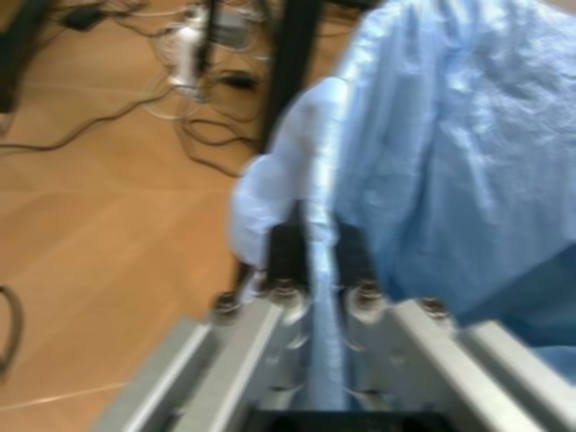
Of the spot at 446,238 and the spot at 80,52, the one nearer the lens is the spot at 446,238.
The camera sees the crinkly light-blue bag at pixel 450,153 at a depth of 16.6 centimeters.
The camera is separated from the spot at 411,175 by 16.8 centimeters.
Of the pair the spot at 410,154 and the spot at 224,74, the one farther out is the spot at 224,74.
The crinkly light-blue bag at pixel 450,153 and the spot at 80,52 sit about 135.3 centimeters from each other.
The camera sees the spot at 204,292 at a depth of 67.4 centimeters.
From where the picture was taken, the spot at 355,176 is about 16.3 centimeters away.
